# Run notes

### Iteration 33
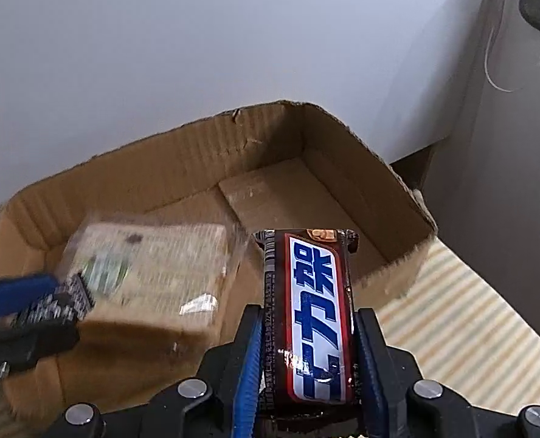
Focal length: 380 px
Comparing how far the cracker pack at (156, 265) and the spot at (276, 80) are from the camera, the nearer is the cracker pack at (156, 265).

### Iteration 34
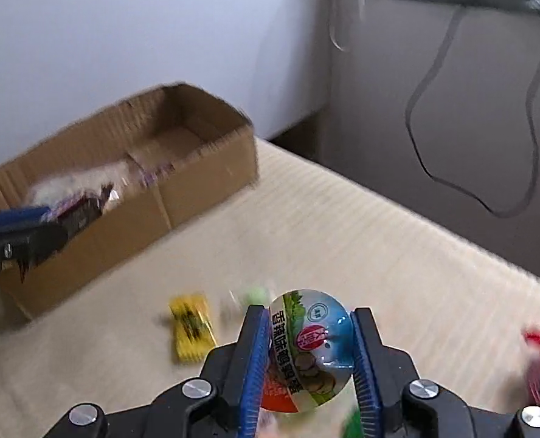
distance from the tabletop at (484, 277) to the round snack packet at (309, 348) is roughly 21 centimetres

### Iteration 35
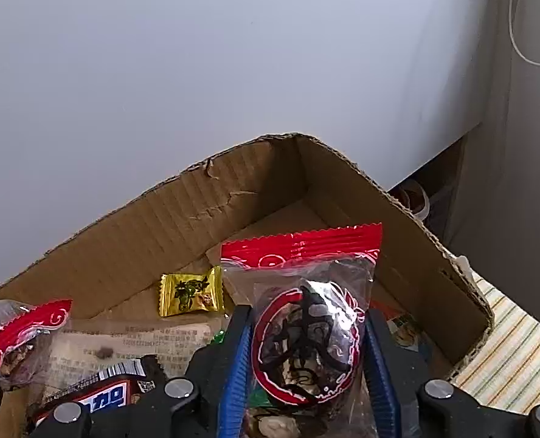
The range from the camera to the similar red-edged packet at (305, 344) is 10 centimetres.

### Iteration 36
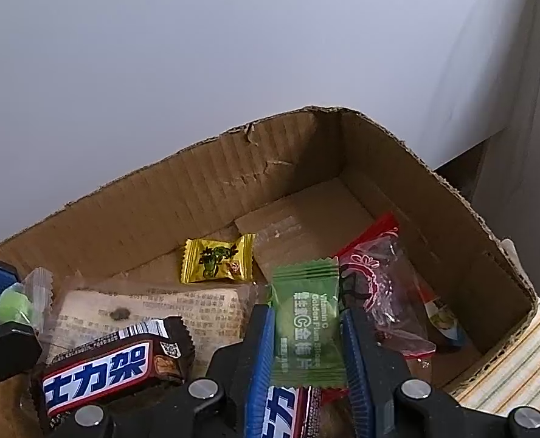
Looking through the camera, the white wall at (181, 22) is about 19 centimetres away.
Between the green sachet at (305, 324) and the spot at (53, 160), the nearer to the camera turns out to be the green sachet at (305, 324).
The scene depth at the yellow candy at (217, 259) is 21 centimetres.
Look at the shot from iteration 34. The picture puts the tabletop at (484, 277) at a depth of 25 centimetres.
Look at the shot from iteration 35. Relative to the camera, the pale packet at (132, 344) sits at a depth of 18 centimetres.
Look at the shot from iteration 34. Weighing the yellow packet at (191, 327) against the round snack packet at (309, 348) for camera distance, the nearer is the round snack packet.
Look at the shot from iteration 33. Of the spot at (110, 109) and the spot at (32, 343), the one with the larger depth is the spot at (110, 109).
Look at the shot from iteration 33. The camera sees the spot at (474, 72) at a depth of 47 centimetres.
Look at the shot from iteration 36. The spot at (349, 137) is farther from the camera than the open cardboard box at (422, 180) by 5 centimetres.
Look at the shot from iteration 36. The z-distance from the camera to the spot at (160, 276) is 22 centimetres.
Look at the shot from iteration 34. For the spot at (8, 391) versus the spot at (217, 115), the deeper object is the spot at (217, 115).
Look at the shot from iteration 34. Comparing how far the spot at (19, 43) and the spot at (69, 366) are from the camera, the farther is the spot at (19, 43).
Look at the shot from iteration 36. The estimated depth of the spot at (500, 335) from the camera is 14 centimetres.
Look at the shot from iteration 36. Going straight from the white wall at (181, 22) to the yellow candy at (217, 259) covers 14 centimetres.
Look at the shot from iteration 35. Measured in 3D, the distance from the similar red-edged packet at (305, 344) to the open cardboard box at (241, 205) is 15 centimetres.
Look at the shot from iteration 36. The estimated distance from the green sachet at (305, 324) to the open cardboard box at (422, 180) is 10 centimetres.
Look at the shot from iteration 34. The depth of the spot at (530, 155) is 46 centimetres.
